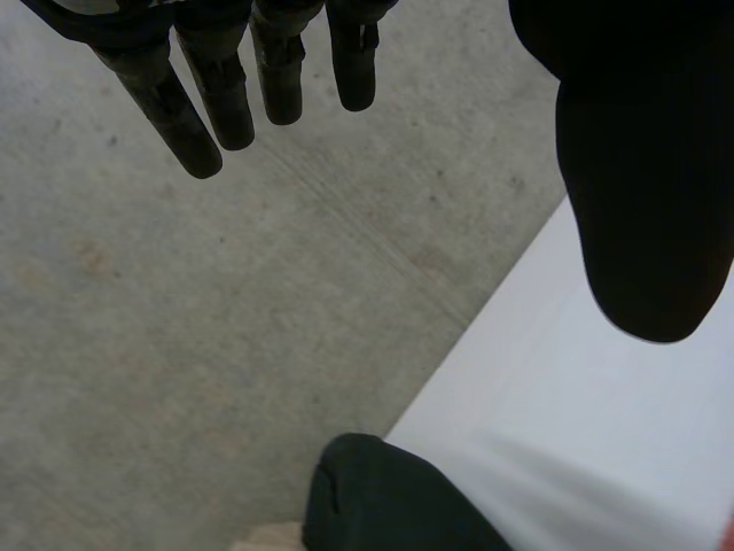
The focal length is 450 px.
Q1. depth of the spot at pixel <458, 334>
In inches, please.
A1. Depth: 25 inches.

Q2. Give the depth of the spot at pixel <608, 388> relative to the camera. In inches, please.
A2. Around 13 inches.

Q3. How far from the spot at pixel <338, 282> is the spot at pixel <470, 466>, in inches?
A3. 11 inches or so.

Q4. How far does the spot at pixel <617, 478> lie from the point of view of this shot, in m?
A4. Approximately 0.28 meters.

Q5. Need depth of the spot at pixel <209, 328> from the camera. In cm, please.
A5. 56 centimeters or so.

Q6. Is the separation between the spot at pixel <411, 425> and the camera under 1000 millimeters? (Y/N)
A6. Y

